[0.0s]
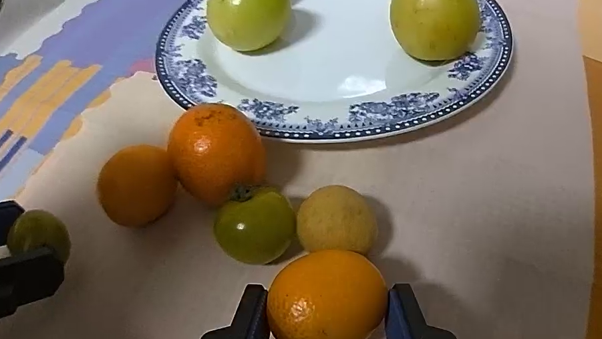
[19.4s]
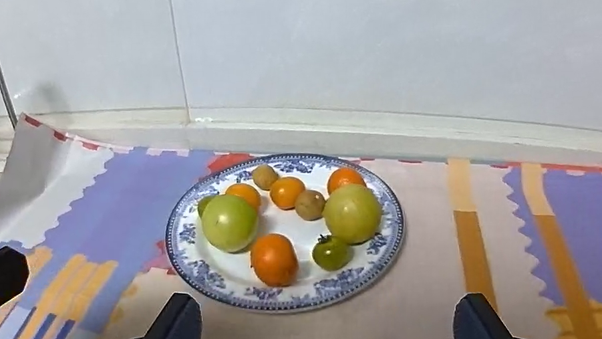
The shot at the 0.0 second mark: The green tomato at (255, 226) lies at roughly 0.14 m from the camera.
